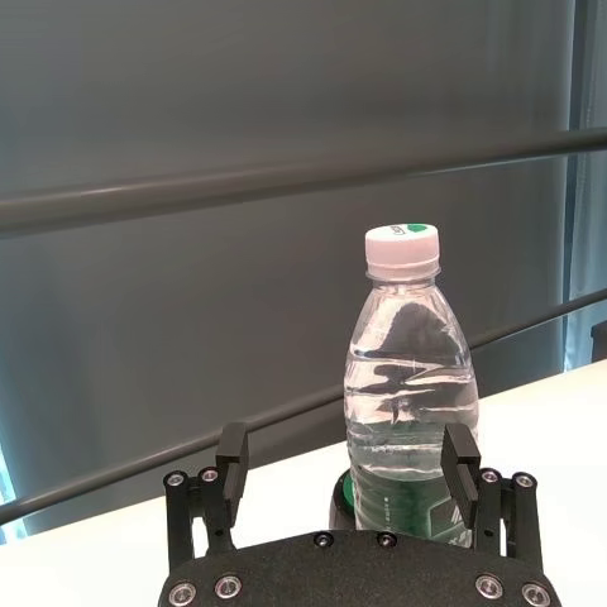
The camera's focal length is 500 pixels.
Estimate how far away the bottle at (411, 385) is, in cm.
22.7
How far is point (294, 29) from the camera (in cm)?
83.9
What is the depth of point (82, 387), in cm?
82.5
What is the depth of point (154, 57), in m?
0.75
